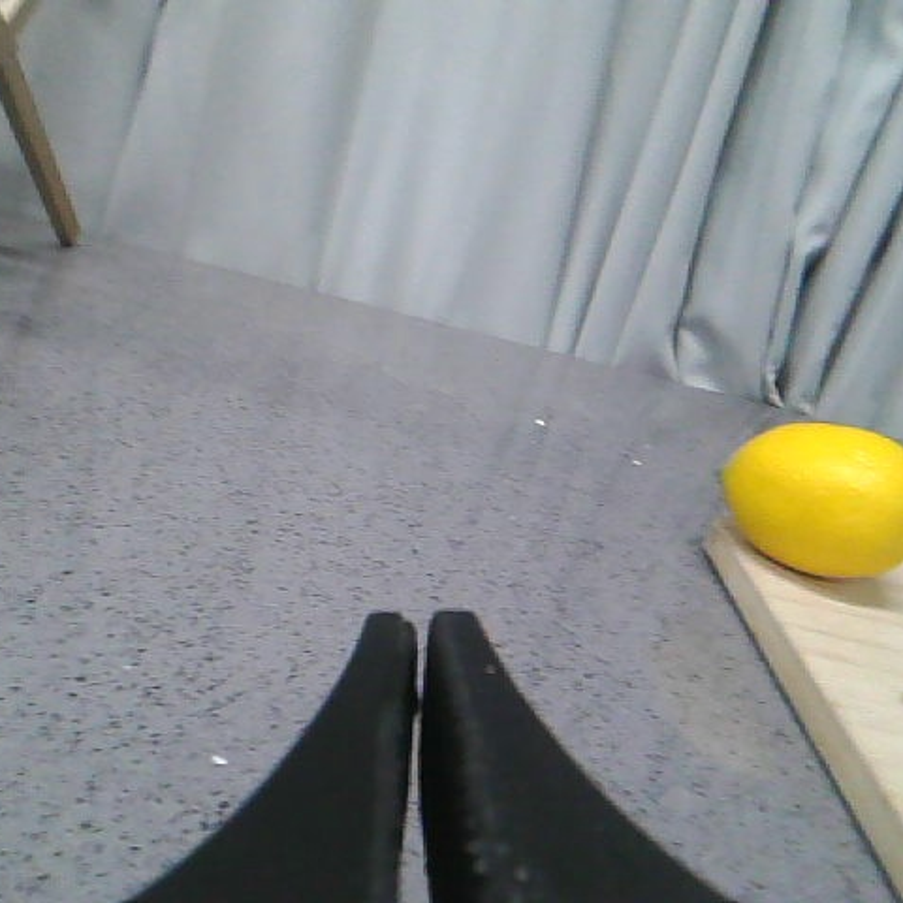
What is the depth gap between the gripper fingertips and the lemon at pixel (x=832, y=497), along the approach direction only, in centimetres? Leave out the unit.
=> 24.5
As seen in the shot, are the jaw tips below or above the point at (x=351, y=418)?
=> below
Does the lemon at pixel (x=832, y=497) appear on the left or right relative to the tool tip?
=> right
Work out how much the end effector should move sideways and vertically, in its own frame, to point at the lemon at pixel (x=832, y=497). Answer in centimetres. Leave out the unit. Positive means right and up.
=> (17.0, -9.4)
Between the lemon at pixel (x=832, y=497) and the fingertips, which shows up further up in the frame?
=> the lemon at pixel (x=832, y=497)
